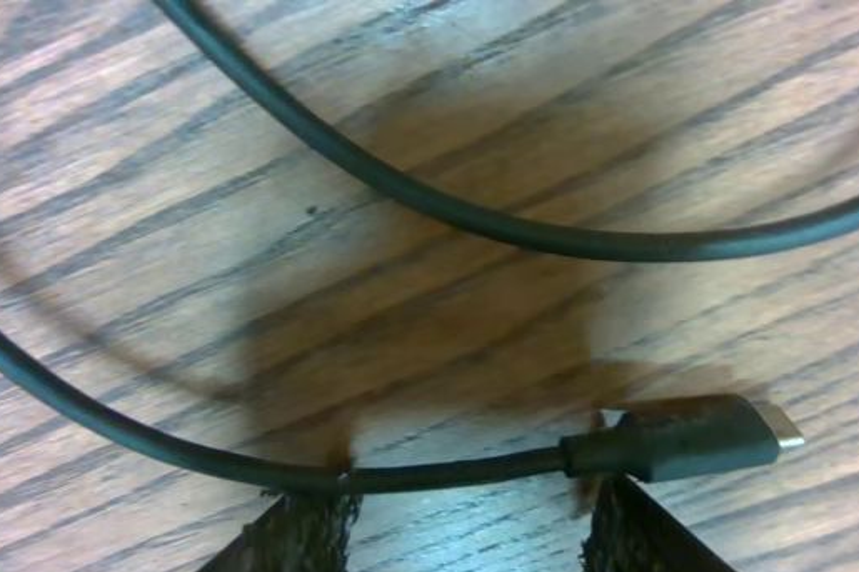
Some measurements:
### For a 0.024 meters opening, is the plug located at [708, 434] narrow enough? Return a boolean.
True

